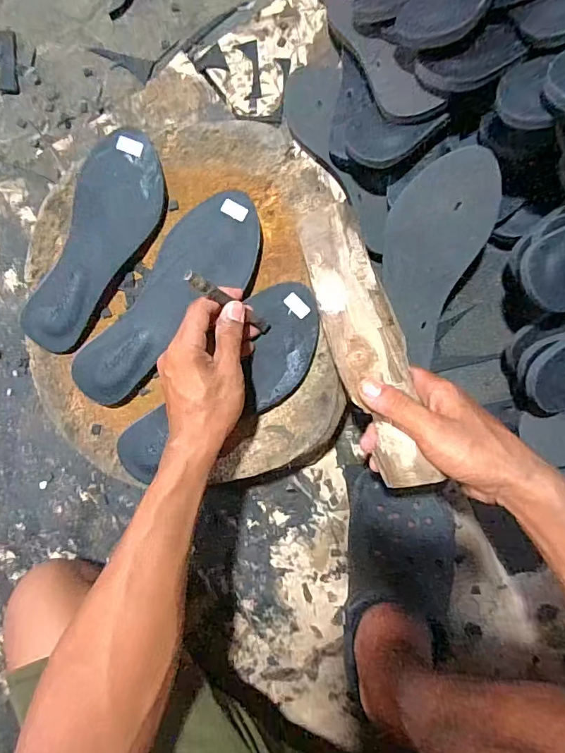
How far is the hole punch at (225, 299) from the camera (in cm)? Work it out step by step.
Opposite edges: (185, 275), (269, 329)
Physical span: about 8.9 cm
Apparent span = sqrt((269 - 185)^2 + (329 - 275)^2) = 100 px
Focal length: about 460 px
Distance = focal length * physical span / apparent span = 460 * 8.9 / 100 = 40.9 cm
